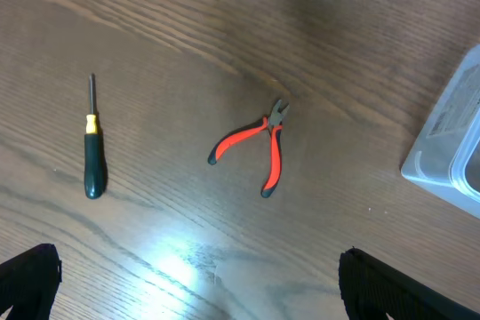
The lateral shift required before the jaws line up with the container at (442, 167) is 20.9 cm to the right.
Counting only the direction the gripper points, the pliers are ahead of the jaw tips by 24.2 cm.
The Euclidean distance from the gripper fingertips to the screwdriver is 26.8 cm.
The side offset from the fingertips to the pliers works out to 8.0 cm to the right.
